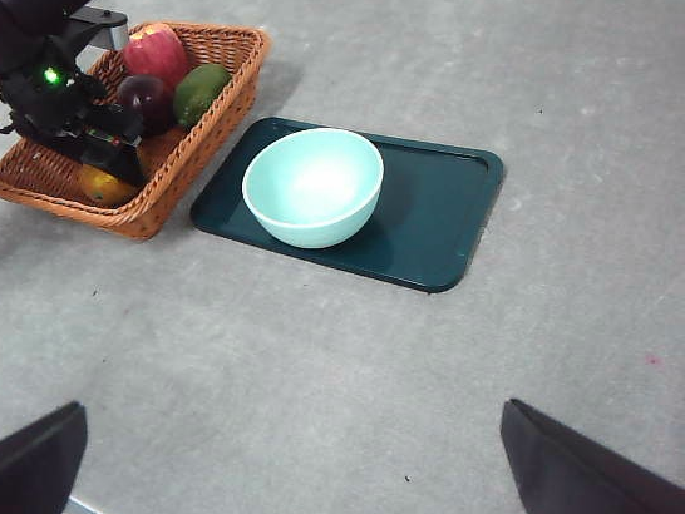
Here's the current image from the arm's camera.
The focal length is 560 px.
distance from camera to the basket at <177, 172>?
52 cm
hand lined up w/ the basket at <177, 172> to within 4.7 cm?
nope
Suppose you drive the end effector forward by 90 cm. Would you still come up short of the plate at <447, 223>?
nope
The plate at <447, 223> - right of the hand or not?
yep
